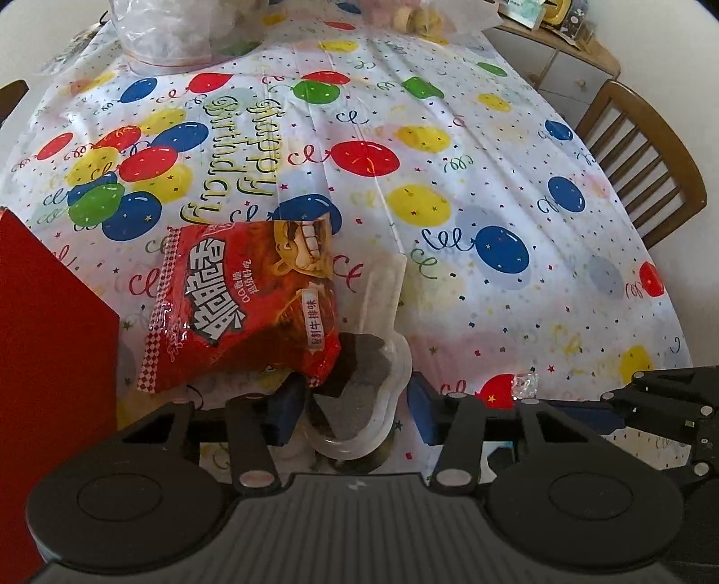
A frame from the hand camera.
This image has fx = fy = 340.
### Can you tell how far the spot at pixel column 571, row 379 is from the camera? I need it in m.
0.191

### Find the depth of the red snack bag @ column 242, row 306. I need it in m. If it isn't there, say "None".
0.148

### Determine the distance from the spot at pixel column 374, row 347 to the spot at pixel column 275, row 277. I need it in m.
0.058

